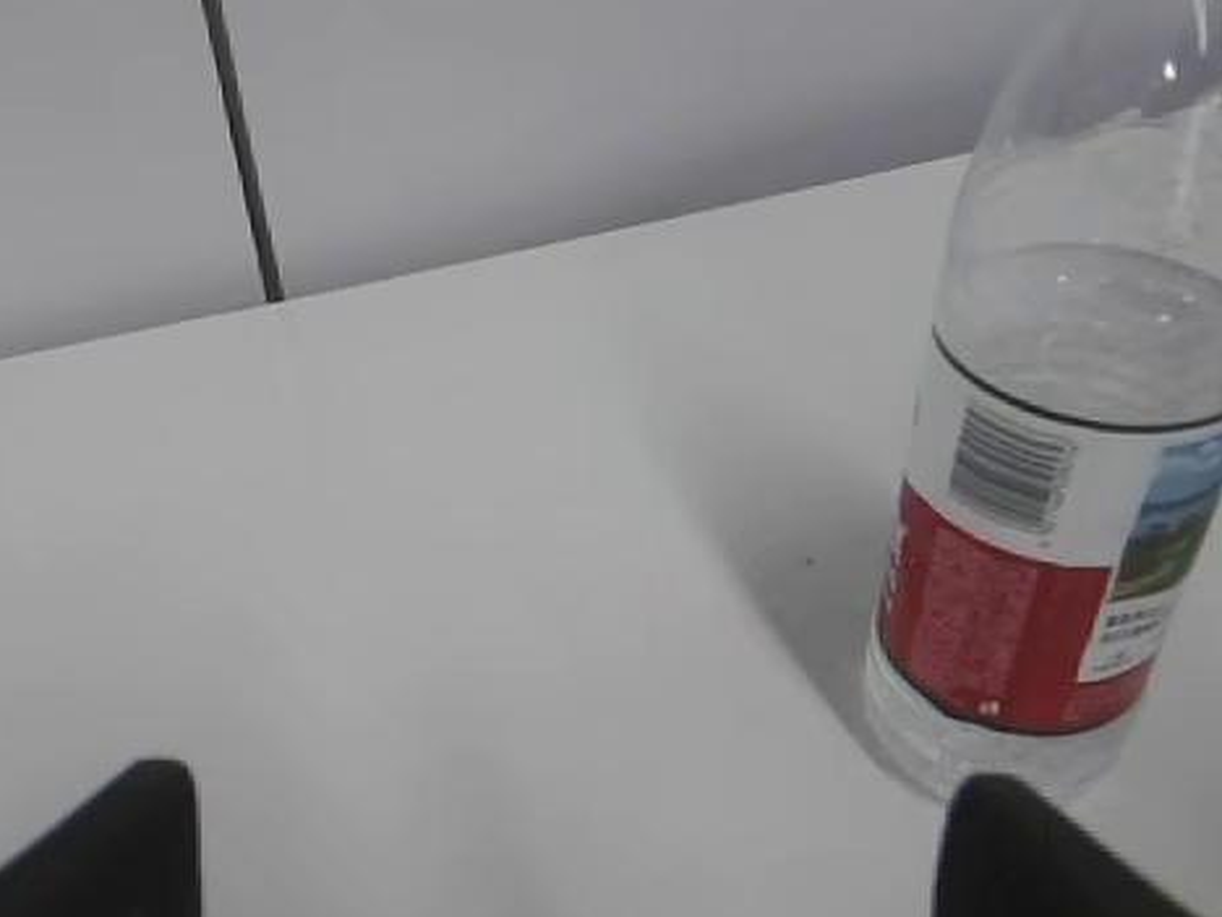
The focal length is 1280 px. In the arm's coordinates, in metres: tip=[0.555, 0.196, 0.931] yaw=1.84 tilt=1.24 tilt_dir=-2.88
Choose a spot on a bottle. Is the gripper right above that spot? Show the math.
Bottle: pixel (1139, 218)
Spot straight below the gripper: below the picture
Offset right in the picture ≈ 0.094 m
Offset up in the picture ≈ 0.127 m
Picture right, in the arm's axes = (cos(yaw), sin(yaw)) = (cos(1.84), sin(1.84)) = (-0.266, 0.964)
Picture up, in the arm's axes = (-sin(yaw), cos(yaw)) = (-0.964, -0.266)
Move = offset right × picture right + offset up × picture up = 0.094 × (-0.266, 0.964) + 0.127 × (-0.964, -0.266) = (-0.147, 0.057) m
New position = tip + move = (0.555, 0.196) + (-0.147, 0.057) = (0.408, 0.253) m
Distance to move = √((-0.147)² + 0.057²) = 0.158 m
Lined up (within 0.02 m)? 0.158 ≥ 0.02, so no
